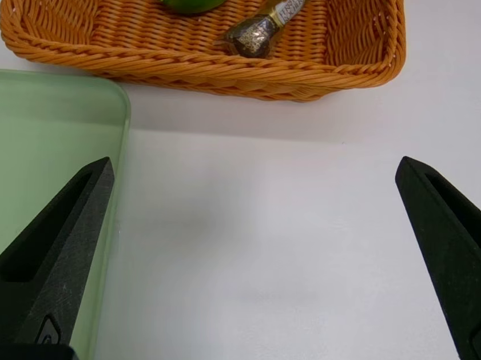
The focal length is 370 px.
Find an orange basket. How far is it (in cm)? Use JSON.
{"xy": [207, 69], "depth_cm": 26.0}
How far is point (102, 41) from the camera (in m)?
0.35
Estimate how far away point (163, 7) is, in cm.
36.3
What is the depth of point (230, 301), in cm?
29.5
